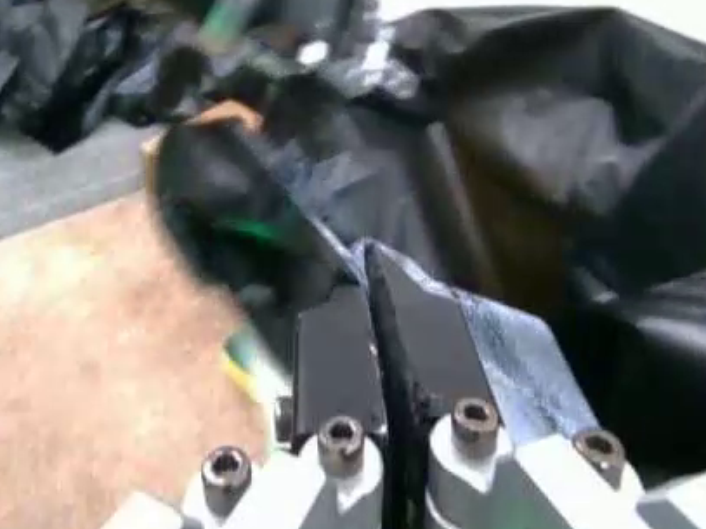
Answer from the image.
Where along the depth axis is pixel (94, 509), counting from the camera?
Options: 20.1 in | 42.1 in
20.1 in
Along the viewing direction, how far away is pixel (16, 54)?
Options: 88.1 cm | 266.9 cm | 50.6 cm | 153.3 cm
88.1 cm
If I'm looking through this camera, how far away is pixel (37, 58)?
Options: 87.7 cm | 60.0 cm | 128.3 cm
87.7 cm
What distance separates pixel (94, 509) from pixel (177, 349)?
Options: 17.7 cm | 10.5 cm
17.7 cm
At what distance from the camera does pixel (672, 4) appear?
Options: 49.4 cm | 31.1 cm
49.4 cm
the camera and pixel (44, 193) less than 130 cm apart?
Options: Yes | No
Yes
